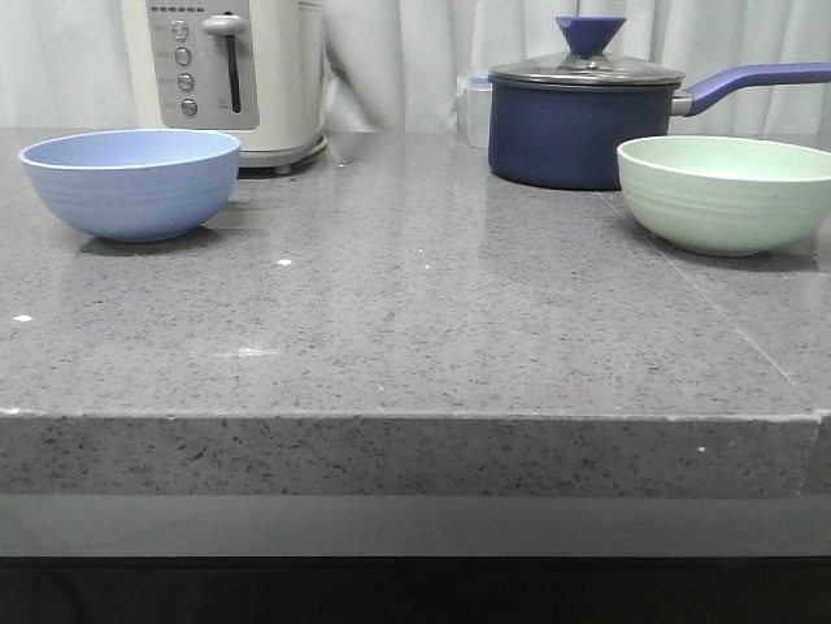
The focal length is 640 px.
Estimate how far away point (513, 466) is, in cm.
25.2
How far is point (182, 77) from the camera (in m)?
0.543
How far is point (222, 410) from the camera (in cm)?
24.4
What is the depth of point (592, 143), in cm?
52.8
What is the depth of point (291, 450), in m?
0.250
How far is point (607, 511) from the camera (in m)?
0.287
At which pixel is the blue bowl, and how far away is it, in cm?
(127, 186), 37.1 cm
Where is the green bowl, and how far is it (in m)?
(710, 195), 0.355 m
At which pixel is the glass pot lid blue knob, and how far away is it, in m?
(590, 35), 0.551 m
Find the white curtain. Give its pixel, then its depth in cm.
(390, 65), 83.7 cm
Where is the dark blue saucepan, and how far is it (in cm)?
(547, 137), 53.3 cm
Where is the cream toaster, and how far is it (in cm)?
(248, 73), 54.3 cm
